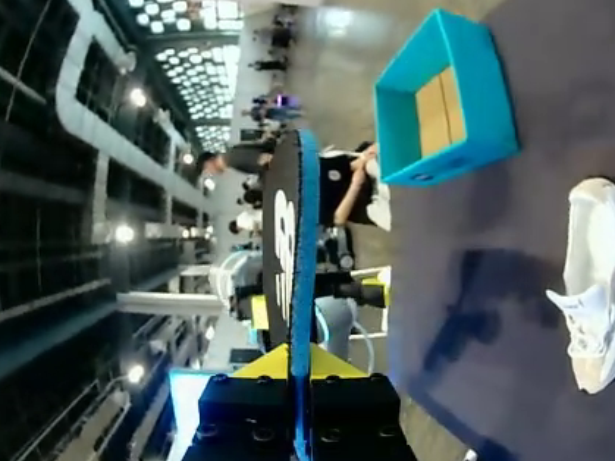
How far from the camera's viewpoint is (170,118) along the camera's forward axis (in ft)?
24.509

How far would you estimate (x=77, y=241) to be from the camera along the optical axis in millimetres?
4895

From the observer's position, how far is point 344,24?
389.3 centimetres

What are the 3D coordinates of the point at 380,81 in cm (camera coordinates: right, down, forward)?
(20.7, -41.7, 77.9)

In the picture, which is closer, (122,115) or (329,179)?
(329,179)

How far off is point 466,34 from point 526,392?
2.267 ft

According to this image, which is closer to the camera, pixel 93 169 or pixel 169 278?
pixel 93 169

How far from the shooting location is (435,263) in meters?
0.766

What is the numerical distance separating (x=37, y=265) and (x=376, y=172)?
5546 mm

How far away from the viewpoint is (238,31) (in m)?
6.474

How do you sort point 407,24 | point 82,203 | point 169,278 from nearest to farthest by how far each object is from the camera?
point 407,24, point 82,203, point 169,278

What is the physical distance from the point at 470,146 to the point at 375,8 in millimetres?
3420

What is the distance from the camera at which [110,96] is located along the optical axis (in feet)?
17.991

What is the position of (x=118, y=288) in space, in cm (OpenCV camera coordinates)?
(-437.7, 134.3, 611.2)

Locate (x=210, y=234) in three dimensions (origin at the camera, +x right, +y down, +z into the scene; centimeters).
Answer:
(-250.0, 9.3, 772.3)

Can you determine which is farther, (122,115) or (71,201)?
(122,115)

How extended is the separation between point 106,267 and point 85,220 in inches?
47.36

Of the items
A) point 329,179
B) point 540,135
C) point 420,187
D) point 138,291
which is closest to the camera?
point 540,135

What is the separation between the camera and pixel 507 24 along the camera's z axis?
0.424 m

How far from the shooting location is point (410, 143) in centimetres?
81.4

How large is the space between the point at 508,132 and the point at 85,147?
266.81 inches

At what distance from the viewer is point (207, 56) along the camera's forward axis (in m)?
6.740

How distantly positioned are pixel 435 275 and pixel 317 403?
767 millimetres
